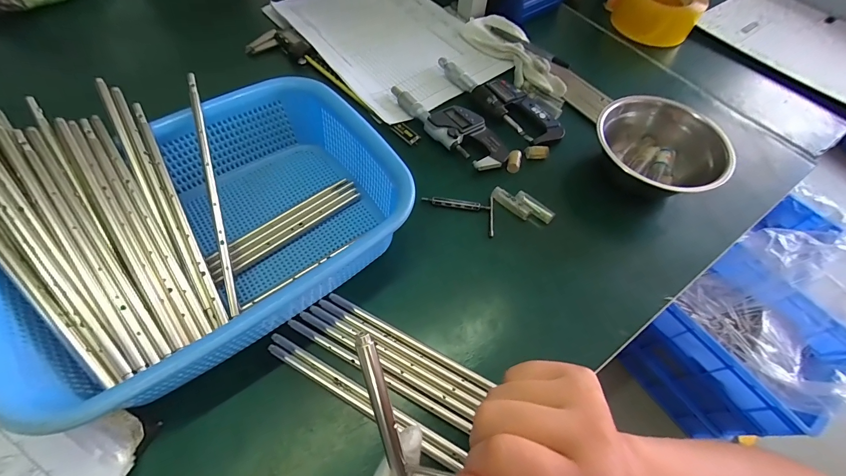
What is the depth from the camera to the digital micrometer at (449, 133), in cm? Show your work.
Opposite edges: (394, 85), (503, 162)
Real size parallel to the image plane: about 15.4 cm
Size in pixels = sqrt((503 - 394)^2 + (162 - 85)^2) = 133 px
Focal length: about 360 px
Depth = focal length * real size / size in pixels = 360 * 15.4 / 133 = 41.7 cm
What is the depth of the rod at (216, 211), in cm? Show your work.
Opposite edges: (190, 73), (235, 316)
Real size parallel to the image plane: about 20.6 cm
Size in pixels = sqrt((235 - 190)^2 + (316 - 73)^2) = 247 px
Depth = focal length * real size / size in pixels = 360 * 20.6 / 247 = 30.0 cm
